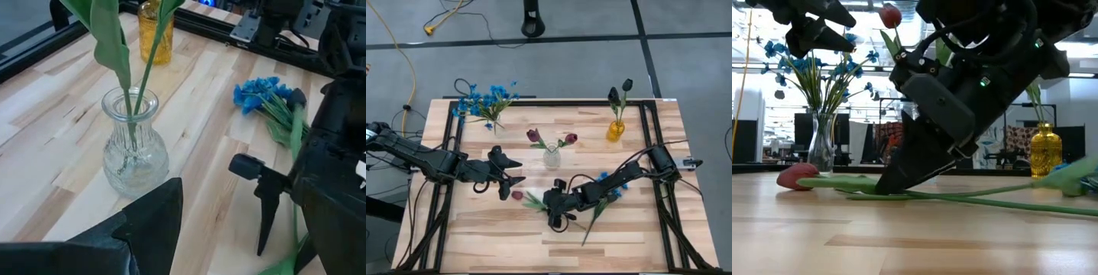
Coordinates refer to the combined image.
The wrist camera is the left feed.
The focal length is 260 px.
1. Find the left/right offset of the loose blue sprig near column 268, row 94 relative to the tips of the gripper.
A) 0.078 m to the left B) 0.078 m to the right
B
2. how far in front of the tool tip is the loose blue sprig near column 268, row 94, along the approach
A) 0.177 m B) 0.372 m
B
